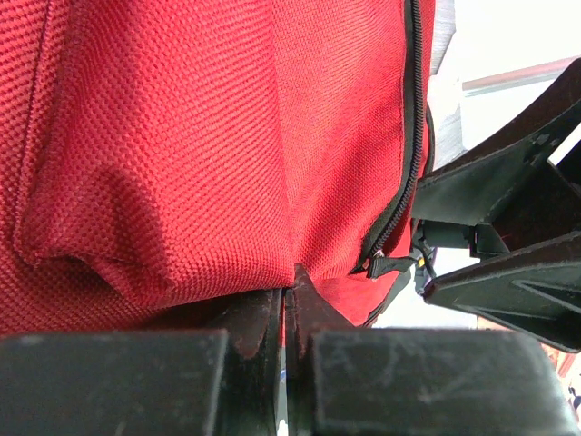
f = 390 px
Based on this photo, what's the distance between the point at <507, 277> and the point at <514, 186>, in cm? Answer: around 8.0 cm
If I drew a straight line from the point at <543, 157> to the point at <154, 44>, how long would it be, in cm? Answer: around 21.3 cm
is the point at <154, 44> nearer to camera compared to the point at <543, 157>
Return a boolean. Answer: true
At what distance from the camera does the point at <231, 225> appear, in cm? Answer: around 8.5 cm
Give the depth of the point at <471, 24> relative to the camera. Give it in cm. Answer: around 69.8 cm
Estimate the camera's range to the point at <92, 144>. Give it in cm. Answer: around 6.9 cm
